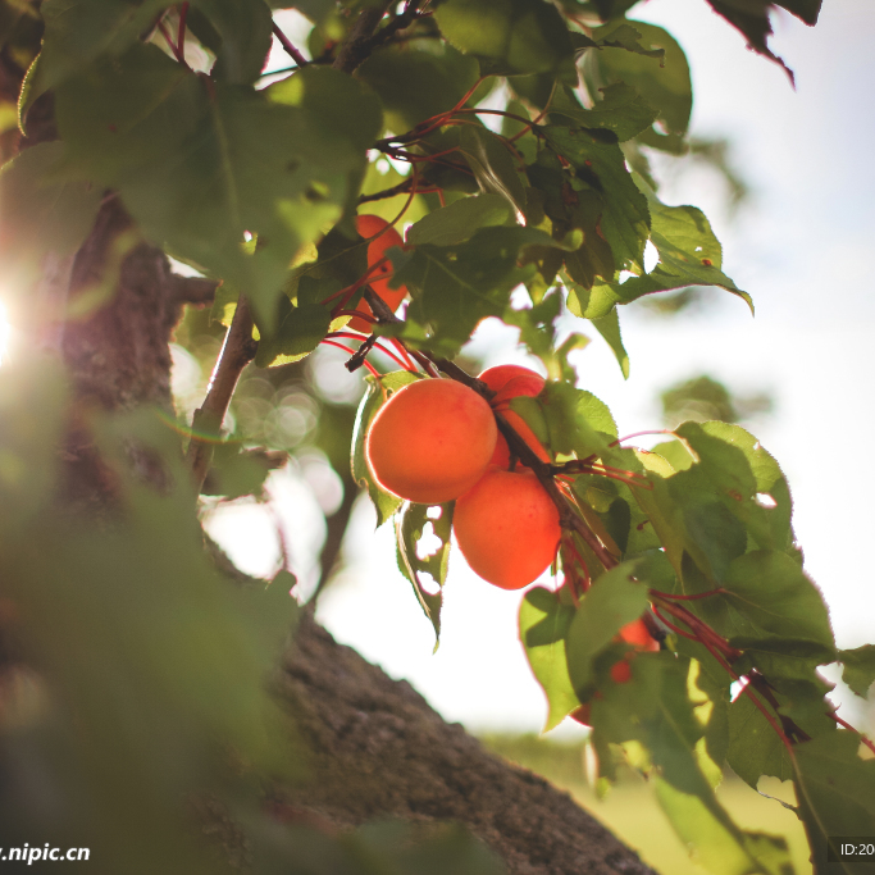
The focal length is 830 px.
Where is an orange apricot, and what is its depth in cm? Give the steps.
Pixel: (431, 441)
Edges: (376, 481), (487, 402)
Size in pixels = √((487 − 376)² + (481 − 402)²) = 136 px
Actual size ≈ 4.2 cm
Distance = focal length × actual size ÷ size in pixels = 830 × 4.2 ÷ 136 = 25.6 cm
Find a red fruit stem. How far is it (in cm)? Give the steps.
Pixel: (372, 346)
Edges: (332, 331), (415, 372)
Size in pixels = √((415 − 332)² + (372 − 331)²) = 93 px
Actual size ≈ 3.2 cm
Distance = focal length × actual size ÷ size in pixels = 830 × 3.2 ÷ 93 = 28.6 cm
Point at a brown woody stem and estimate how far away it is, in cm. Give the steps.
Pixel: (220, 390)
Edges: (194, 484), (246, 295)
Size in pixels = √((246 − 194)² + (484 − 295)²) = 196 px
Actual size ≈ 7.3 cm
Distance = focal length × actual size ÷ size in pixels = 830 × 7.3 ÷ 196 = 30.9 cm
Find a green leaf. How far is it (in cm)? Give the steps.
Pixel: (219, 162)
Edges: (57, 114), (346, 199)
Size in pixels = √((346 − 57)² + (199 − 114)²) = 301 px
Actual size ≈ 7.2 cm
Distance = focal length × actual size ÷ size in pixels = 830 × 7.2 ÷ 301 = 19.9 cm
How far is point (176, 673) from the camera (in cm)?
13.2
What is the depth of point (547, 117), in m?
0.262
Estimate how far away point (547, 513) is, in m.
0.269
